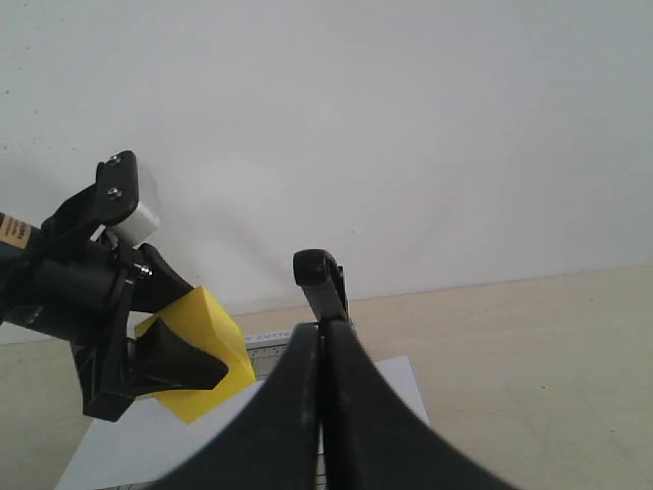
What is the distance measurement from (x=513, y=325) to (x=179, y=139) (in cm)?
45.4

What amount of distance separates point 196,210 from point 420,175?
293mm

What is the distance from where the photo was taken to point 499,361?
1.676ft

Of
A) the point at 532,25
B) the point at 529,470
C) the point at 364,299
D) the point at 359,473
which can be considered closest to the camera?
the point at 359,473

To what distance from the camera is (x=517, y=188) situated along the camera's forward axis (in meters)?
0.625

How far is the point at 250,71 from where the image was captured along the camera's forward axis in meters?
0.594

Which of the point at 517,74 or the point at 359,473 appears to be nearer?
the point at 359,473

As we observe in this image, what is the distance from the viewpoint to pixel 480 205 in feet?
2.084

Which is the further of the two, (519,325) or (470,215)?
(470,215)

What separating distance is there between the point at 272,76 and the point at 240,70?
0.128 feet

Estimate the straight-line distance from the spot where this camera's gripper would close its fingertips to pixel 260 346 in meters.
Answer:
0.438

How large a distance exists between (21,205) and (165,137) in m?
0.223

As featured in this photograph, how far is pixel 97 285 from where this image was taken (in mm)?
290

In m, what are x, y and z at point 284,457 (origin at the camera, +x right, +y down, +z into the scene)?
(-0.005, 0.030, 0.066)

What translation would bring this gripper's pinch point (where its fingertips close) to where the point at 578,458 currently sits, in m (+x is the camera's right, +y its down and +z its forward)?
(0.192, 0.146, 0.263)

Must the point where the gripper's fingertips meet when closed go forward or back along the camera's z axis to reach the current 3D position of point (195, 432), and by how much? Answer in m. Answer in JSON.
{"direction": "forward", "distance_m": 0.307}

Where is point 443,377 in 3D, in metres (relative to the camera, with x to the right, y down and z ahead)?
(0.118, 0.152, 0.501)

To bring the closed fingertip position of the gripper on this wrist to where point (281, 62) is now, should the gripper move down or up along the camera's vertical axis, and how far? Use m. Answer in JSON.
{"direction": "up", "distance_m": 0.220}

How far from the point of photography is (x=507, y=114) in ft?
1.952

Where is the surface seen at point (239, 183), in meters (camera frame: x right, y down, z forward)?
(-0.109, -0.052, 0.643)

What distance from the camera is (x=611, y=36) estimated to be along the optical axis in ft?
1.837

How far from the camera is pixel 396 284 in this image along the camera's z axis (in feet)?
2.230

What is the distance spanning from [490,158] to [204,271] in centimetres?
40.0

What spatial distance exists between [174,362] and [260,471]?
24.4cm

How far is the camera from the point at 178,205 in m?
0.658

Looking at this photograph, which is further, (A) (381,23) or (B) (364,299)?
(B) (364,299)

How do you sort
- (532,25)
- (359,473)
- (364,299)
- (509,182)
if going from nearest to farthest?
(359,473)
(532,25)
(509,182)
(364,299)
